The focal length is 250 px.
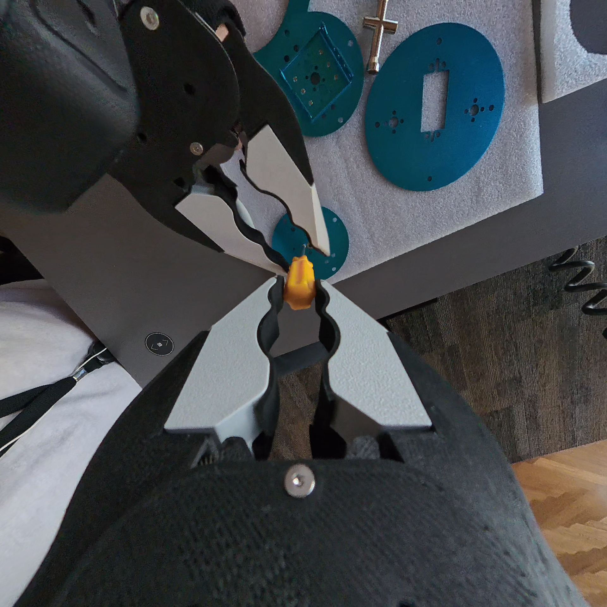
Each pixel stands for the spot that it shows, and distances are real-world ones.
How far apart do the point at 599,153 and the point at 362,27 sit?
0.824ft

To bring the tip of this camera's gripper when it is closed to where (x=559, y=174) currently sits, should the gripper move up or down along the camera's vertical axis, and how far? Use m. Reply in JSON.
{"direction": "up", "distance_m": 0.114}

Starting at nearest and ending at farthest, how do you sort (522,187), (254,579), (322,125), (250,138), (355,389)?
(254,579) → (355,389) → (250,138) → (322,125) → (522,187)

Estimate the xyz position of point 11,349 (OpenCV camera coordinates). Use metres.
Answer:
(-0.289, 0.045, 0.252)

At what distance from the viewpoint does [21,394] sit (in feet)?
0.79

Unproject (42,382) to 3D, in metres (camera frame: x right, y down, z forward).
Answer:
(-0.266, 0.081, 0.259)

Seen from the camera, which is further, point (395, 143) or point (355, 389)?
point (395, 143)

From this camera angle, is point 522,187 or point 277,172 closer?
point 277,172

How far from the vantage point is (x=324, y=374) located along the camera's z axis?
7.8 cm

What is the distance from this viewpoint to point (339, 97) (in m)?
0.21

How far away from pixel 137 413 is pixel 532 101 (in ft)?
1.17

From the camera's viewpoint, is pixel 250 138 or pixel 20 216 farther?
pixel 20 216

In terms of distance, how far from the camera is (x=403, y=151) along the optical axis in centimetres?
23.5

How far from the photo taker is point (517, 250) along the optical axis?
28.2cm

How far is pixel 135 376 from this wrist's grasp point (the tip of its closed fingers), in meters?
0.31

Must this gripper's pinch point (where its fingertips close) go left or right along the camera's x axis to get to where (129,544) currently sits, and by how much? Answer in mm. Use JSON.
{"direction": "left", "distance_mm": 27}

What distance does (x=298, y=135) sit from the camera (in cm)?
13.1

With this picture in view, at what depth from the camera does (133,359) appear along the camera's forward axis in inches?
12.94

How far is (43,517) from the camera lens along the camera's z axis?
0.22 metres

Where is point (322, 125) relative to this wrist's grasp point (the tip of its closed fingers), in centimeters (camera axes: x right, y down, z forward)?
(1.9, -14.3, 7.1)

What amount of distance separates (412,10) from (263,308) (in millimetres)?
267

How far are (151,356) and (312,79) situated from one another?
34.4 centimetres

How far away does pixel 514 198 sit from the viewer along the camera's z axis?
0.26 m

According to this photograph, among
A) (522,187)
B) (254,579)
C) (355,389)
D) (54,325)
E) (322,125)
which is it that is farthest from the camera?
(54,325)

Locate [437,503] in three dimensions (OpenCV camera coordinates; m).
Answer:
(0.025, 0.037, 0.047)

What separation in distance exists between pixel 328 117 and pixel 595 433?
2202 millimetres
